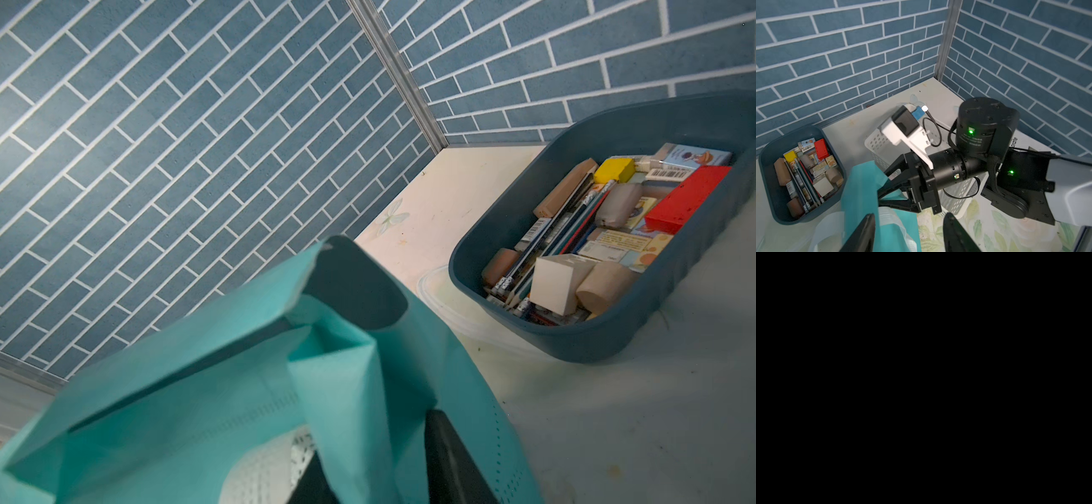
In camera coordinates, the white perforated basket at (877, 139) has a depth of 42.6 centimeters.
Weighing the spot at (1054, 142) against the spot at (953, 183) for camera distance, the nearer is the spot at (953, 183).
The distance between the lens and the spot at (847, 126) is 49.9 centimeters.
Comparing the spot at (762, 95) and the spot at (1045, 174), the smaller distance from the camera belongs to the spot at (1045, 174).
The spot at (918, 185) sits 19.7 centimeters from the camera.
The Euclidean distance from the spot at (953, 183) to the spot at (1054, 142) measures 51.8 centimeters.
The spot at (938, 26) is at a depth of 61.2 centimeters.
